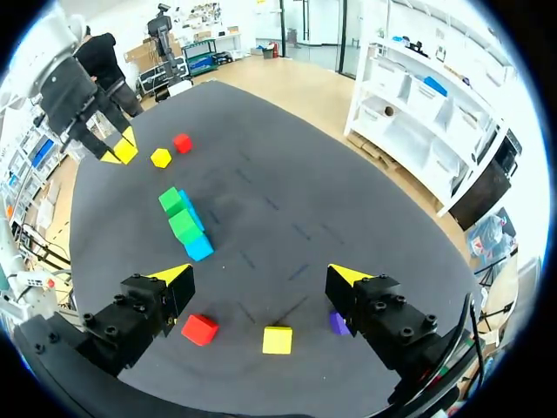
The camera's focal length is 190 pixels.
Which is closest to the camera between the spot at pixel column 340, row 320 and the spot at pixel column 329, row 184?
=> spot at pixel column 340, row 320
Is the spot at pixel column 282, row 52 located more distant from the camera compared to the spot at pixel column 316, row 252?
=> Yep.
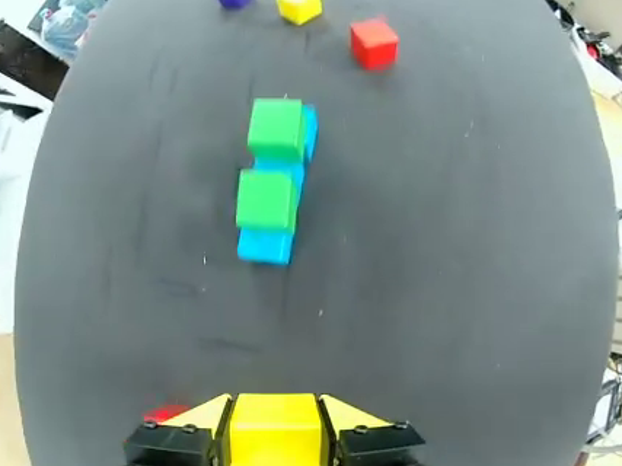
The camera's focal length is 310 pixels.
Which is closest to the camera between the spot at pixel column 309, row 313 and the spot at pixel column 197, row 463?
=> spot at pixel column 197, row 463
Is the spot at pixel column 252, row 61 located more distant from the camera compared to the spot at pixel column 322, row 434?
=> Yep.
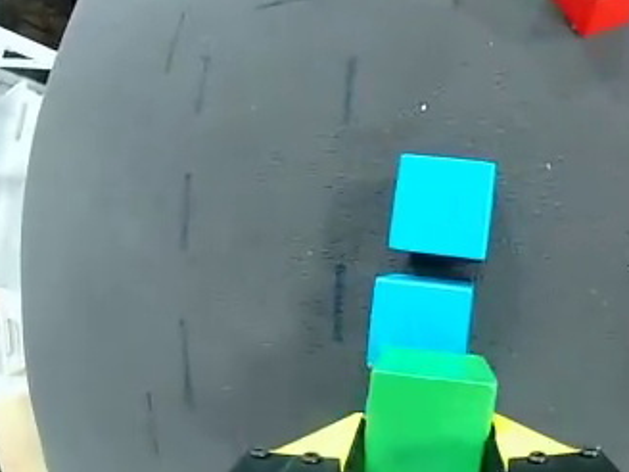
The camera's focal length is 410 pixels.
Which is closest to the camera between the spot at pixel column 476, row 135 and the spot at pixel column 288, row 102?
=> spot at pixel column 476, row 135
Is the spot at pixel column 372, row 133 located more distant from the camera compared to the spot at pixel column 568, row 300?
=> Yep.
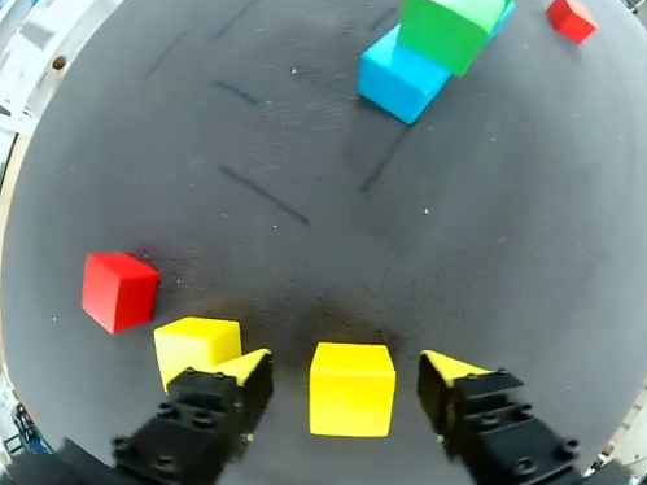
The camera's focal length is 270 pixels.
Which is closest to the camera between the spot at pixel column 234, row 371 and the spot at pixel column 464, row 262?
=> spot at pixel column 234, row 371
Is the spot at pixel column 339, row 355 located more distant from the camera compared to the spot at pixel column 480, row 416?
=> Yep.
